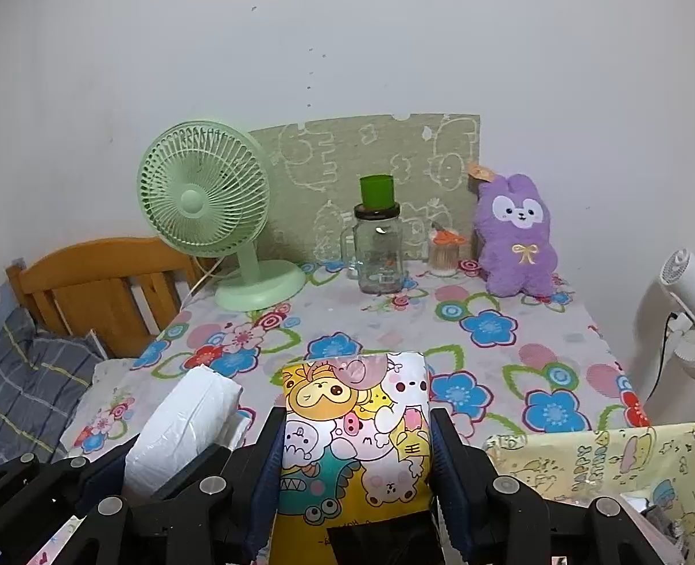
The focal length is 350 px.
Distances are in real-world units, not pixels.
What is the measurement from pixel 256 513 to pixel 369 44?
65.8cm

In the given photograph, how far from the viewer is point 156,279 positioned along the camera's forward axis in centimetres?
77.4

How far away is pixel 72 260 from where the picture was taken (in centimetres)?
78.7

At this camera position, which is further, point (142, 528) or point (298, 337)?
point (298, 337)

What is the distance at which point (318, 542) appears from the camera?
76mm

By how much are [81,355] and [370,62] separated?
3.352 feet

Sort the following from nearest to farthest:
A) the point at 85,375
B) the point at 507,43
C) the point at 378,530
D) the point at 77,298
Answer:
the point at 378,530
the point at 507,43
the point at 85,375
the point at 77,298

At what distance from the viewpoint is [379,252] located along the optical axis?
544 mm

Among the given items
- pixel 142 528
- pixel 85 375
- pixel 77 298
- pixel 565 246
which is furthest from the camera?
pixel 77 298

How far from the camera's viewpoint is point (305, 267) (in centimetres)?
70.9

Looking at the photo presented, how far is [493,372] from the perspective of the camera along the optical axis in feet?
1.26

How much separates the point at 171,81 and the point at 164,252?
1.253 ft

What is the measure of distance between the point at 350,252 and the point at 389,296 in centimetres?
17.5

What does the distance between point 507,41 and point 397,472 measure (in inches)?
26.47

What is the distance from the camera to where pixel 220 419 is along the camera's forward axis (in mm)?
130

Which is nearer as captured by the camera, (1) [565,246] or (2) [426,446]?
(2) [426,446]

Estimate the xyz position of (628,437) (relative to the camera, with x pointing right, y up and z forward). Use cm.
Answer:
(19.6, -10.0, 17.0)

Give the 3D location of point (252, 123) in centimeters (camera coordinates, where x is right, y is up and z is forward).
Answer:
(-18.0, 30.8, 61.5)

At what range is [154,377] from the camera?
44.3 cm

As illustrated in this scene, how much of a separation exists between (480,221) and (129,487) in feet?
1.91

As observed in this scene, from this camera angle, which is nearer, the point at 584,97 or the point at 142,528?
the point at 142,528

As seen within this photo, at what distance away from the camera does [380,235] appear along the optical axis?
53.4cm

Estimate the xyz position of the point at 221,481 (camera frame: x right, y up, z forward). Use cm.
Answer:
(-3.1, -4.7, 7.2)
